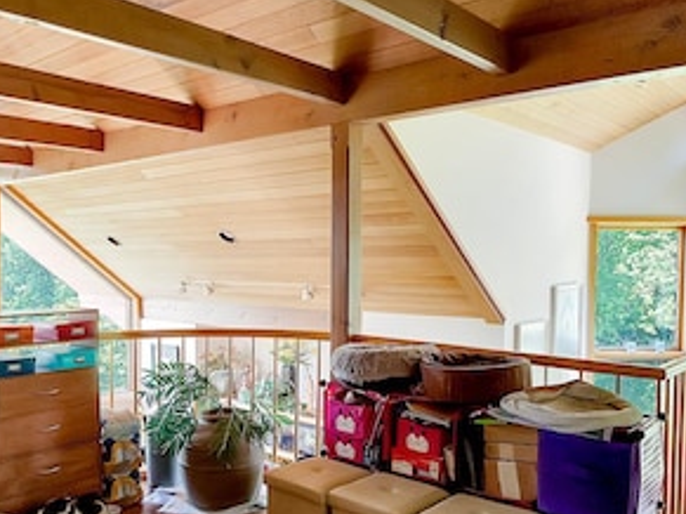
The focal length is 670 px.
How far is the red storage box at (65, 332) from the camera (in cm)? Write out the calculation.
Endpoints: (33, 332), (97, 329)
Actual span: about 34.6 cm
Span in the image = sqrt((97 - 33)^2 + (332 - 329)^2) = 64 px
Depth = focal length * actual span / span in the image = 670 * 34.6 / 64 = 362.2 cm
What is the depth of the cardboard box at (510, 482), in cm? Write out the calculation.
Endpoints: (483, 482), (537, 482)
Actual span: about 21.6 cm
Span in the image = 537 - 483 = 54 px
Depth = focal length * actual span / span in the image = 670 * 21.6 / 54 = 268.0 cm
